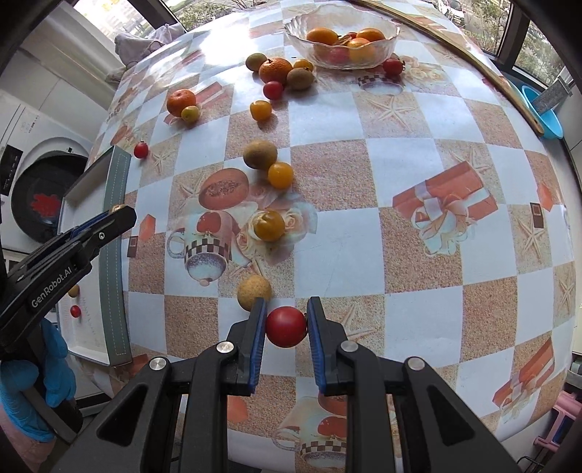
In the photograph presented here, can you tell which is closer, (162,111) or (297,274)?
(297,274)

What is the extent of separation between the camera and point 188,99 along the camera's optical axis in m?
0.209

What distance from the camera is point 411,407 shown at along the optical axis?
0.158 ft

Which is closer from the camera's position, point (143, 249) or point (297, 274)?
point (297, 274)

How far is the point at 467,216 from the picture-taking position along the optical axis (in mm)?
133

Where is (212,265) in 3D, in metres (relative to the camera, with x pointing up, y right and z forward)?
(-0.014, -0.063, 0.184)

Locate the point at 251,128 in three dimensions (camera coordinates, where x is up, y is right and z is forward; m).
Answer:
(0.120, -0.034, 0.198)

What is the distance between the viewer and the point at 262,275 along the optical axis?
0.171 metres

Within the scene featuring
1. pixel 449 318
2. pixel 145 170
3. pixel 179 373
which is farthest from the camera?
pixel 145 170

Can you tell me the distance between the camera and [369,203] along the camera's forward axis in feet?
0.516

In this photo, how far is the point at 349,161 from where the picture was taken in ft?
0.547

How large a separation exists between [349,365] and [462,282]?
0.414ft

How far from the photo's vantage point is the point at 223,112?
21.3 cm

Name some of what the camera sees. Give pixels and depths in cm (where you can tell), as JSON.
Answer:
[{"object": "round red cherry tomato", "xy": [286, 326], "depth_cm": 11.2}, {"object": "pale tan round fruit", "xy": [254, 292]}, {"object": "yellow-orange round fruit", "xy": [269, 226], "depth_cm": 15.4}, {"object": "clear glass bowl", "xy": [389, 40]}, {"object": "brown-green fruit", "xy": [259, 154], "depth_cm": 16.3}]

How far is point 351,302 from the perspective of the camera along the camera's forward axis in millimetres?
151

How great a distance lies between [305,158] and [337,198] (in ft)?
0.150

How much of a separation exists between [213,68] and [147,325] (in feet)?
1.171

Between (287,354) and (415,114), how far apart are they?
23.9 cm
